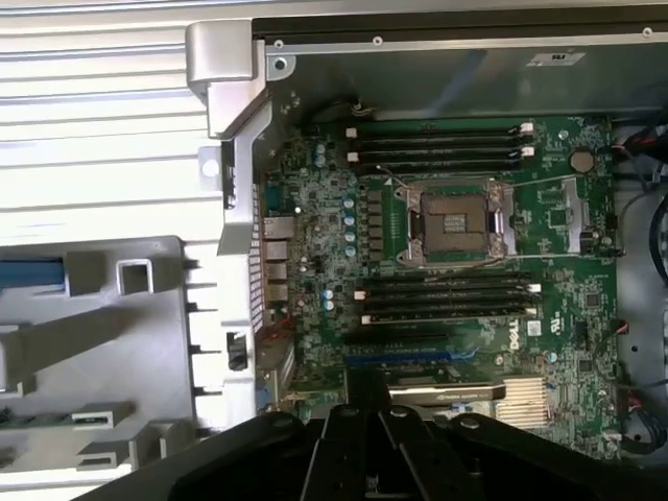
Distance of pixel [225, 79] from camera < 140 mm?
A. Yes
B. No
B. No

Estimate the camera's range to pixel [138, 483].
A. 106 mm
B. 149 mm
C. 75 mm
C. 75 mm

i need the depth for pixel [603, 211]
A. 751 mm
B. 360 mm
B. 360 mm

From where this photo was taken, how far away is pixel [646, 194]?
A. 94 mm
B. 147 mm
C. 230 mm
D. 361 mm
D. 361 mm

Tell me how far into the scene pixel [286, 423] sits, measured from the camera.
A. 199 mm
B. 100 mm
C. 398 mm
B. 100 mm

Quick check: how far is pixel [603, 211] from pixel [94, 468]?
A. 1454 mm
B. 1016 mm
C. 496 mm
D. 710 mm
C. 496 mm

